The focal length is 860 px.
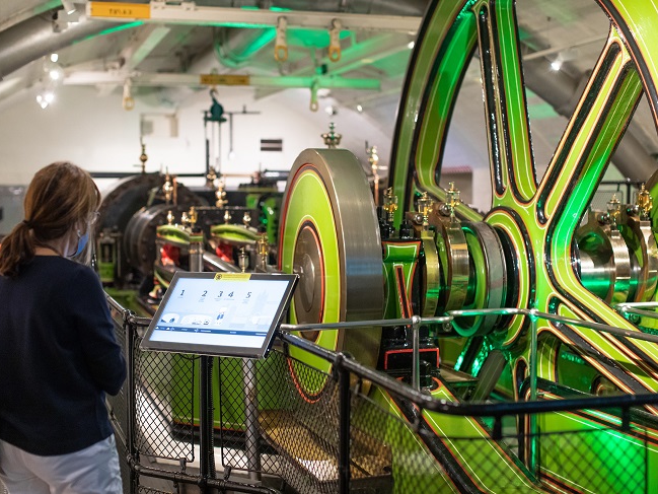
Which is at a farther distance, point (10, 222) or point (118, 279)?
point (10, 222)

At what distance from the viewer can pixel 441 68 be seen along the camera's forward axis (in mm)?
5111

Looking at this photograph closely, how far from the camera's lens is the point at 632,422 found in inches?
123

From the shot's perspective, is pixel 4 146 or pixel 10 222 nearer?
pixel 10 222

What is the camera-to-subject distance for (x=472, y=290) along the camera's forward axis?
3.96 meters

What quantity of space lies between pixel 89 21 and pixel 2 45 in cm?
98

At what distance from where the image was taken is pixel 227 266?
4.73 m

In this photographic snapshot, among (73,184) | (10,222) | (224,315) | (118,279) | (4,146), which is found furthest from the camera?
(4,146)

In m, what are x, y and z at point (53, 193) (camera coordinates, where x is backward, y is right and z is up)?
(-1.97, -0.63, 0.12)

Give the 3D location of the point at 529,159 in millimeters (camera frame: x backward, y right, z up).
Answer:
(-4198, 978, 425)

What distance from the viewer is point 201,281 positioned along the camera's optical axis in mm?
2938

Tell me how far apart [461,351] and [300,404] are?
1.06 metres

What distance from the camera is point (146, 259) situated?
27.0 feet

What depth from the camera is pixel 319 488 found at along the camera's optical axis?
9.38 feet

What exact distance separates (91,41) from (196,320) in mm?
11479

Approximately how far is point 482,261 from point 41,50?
675 cm

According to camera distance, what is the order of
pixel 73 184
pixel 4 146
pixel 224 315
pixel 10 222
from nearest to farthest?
1. pixel 73 184
2. pixel 224 315
3. pixel 10 222
4. pixel 4 146

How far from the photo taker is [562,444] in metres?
3.52

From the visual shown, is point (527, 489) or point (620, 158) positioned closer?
point (527, 489)

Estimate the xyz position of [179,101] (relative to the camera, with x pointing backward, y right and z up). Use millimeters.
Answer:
(-18444, -3195, 3108)

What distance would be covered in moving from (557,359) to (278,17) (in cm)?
570

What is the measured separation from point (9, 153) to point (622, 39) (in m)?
15.7

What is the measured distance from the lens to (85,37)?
31.3ft
